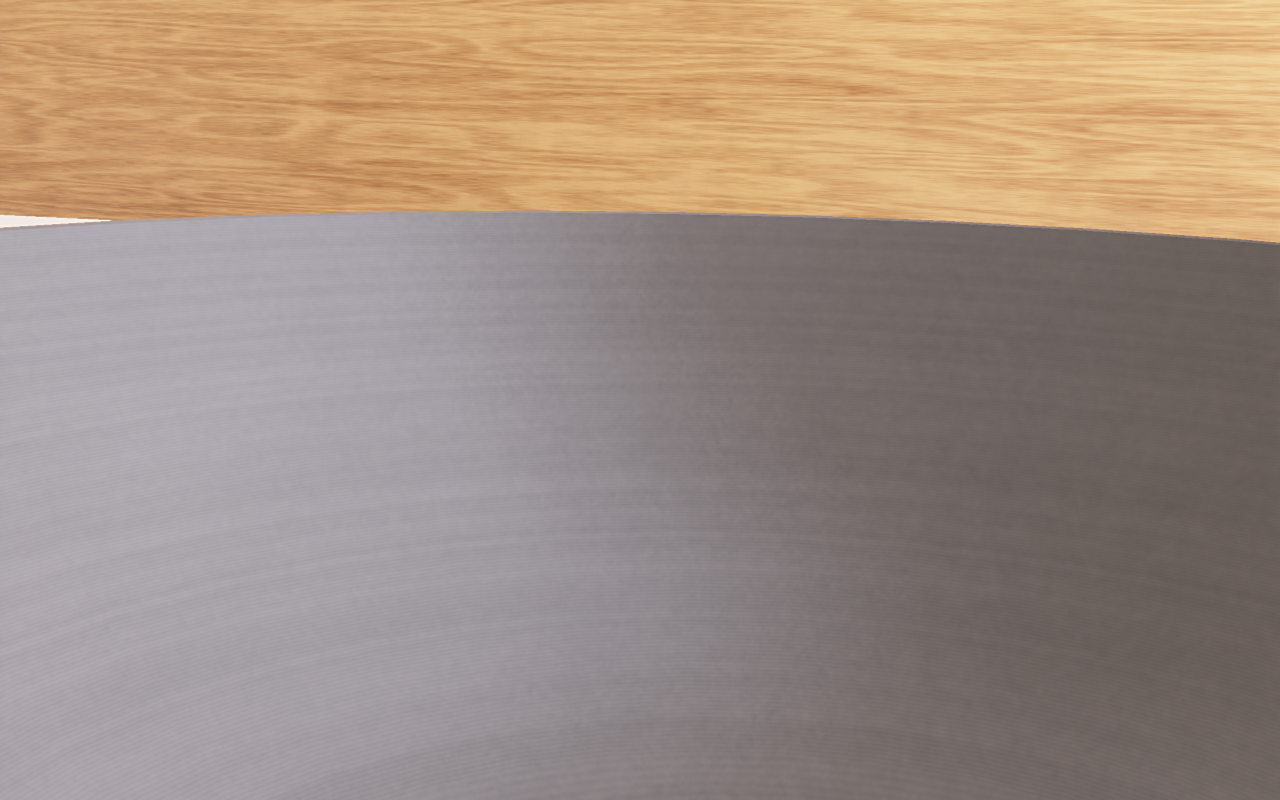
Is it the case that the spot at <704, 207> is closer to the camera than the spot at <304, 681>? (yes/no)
No.
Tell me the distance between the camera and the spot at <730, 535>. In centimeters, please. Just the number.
18.1
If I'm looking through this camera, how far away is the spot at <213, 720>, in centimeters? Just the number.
14.9
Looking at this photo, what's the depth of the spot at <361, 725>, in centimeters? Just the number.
15.6
